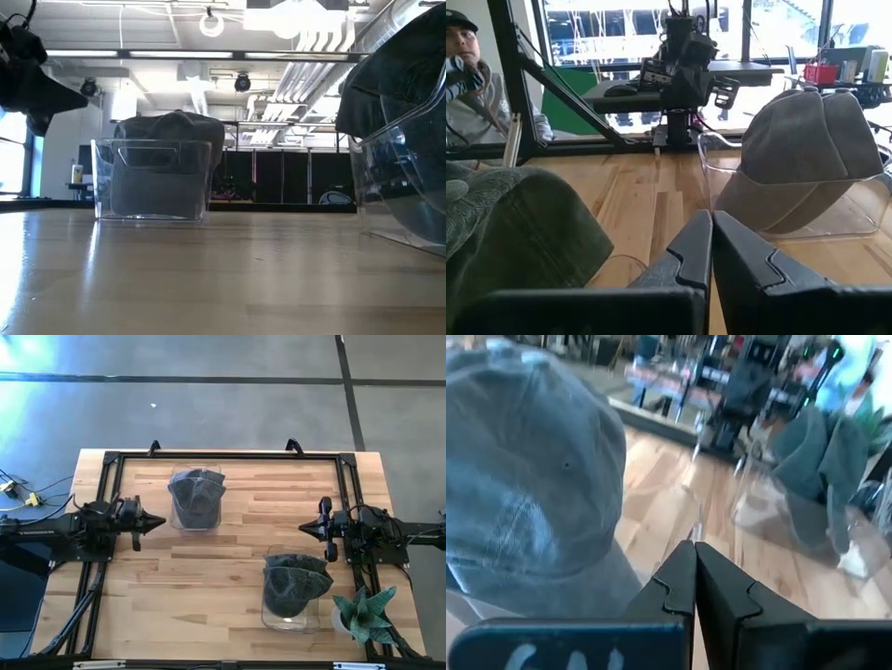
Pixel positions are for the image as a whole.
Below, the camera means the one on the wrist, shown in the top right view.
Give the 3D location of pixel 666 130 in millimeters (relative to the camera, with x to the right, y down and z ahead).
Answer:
(-5, -93, 784)

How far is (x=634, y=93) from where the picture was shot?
128.9cm

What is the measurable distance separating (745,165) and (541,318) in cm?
37.4

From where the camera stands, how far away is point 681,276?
0.06m

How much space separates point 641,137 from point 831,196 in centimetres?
53.8

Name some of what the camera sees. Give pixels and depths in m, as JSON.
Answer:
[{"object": "person", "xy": [456, 41], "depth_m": 1.327}, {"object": "top bin", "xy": [854, 212], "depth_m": 0.380}]

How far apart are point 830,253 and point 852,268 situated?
0.03 metres

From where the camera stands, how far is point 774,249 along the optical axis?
0.238 feet

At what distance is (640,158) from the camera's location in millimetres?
723

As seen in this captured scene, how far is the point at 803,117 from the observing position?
1.145 ft

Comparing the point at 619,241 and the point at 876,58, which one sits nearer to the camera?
the point at 619,241

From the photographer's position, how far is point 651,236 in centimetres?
42.2

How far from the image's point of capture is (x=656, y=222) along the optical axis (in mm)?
453

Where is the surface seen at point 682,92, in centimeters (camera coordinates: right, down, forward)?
(2.5, -13.0, 53.8)

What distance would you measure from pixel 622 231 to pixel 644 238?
1.56 inches

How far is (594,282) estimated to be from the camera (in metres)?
0.34

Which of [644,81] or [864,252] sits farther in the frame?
[644,81]
